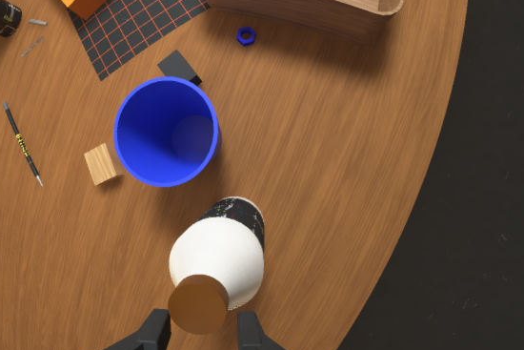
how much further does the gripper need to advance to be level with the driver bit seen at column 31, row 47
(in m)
0.206

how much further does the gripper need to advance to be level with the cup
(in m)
0.168

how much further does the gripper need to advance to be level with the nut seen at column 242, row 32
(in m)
0.164

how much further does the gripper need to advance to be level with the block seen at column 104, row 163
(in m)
0.179

